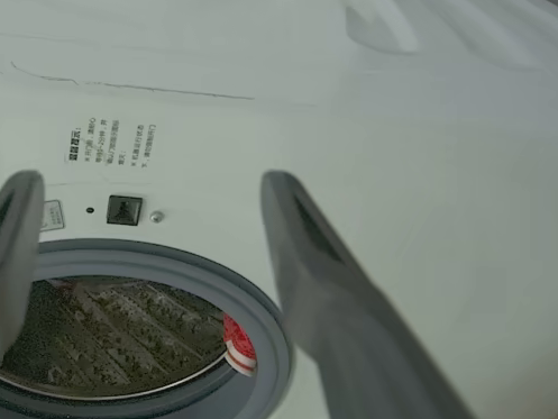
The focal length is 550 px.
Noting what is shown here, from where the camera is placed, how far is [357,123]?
0.333m

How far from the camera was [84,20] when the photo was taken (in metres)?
0.334

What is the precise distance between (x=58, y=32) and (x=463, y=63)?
292 mm

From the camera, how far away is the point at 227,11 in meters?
0.415

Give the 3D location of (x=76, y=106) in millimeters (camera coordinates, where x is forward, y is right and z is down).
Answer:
(278, -106, -55)

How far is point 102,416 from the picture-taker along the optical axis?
2.046 ft

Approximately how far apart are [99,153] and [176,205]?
0.077m

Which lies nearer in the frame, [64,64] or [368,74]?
[64,64]

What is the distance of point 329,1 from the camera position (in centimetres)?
50.5

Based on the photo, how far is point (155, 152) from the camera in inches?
12.16

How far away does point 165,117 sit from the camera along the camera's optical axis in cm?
29.7

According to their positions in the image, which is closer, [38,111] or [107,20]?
[38,111]

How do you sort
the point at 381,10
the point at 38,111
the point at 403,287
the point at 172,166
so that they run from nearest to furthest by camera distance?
1. the point at 38,111
2. the point at 172,166
3. the point at 403,287
4. the point at 381,10

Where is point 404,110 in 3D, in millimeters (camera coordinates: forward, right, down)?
(342, 71, -58)

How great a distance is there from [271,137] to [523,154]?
0.533 feet

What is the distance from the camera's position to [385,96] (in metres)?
0.355

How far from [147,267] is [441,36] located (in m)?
0.307

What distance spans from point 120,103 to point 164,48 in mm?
64

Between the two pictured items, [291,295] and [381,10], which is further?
[381,10]

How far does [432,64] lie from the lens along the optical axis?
1.387 feet

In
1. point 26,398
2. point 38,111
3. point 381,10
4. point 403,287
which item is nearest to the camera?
point 38,111

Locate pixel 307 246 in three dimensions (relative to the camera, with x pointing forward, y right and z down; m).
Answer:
(0.096, 0.004, 0.006)

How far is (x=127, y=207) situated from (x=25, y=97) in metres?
0.110
